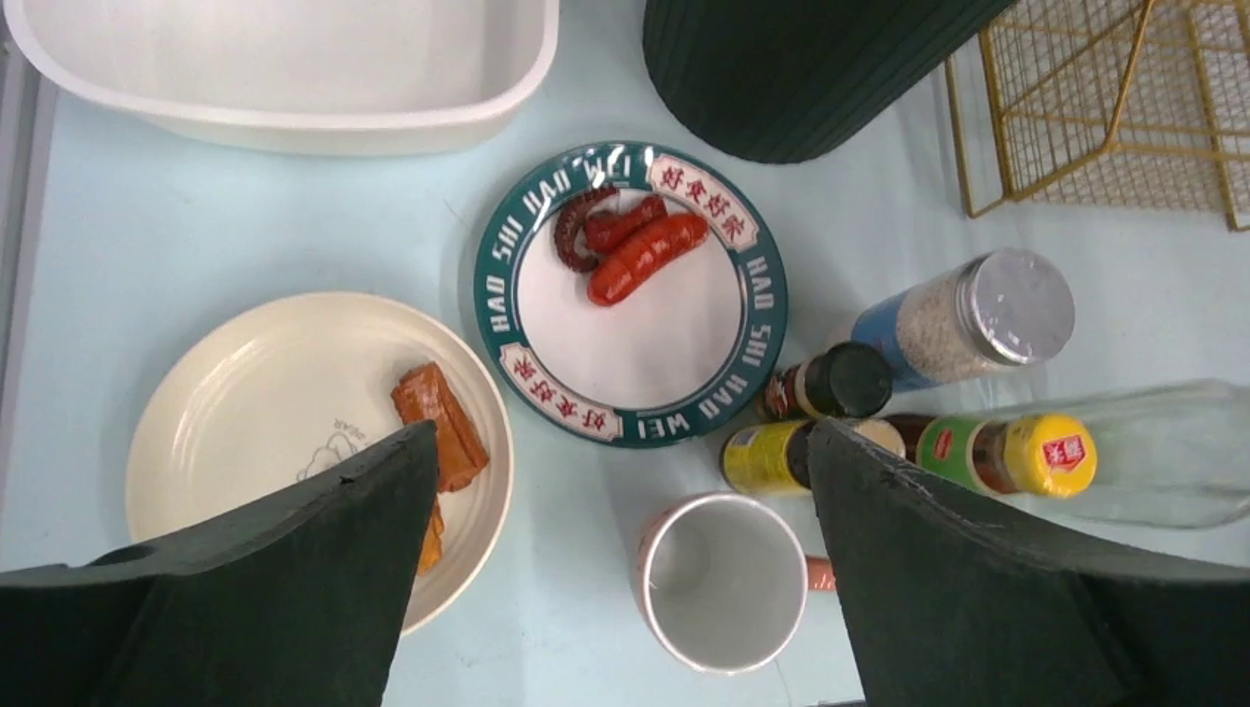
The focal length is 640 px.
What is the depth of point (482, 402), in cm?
37.6
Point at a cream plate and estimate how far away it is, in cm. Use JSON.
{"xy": [271, 405], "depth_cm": 36.3}
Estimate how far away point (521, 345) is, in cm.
39.0
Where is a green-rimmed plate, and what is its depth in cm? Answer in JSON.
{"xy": [640, 371], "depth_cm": 40.7}
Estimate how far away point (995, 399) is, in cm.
45.6
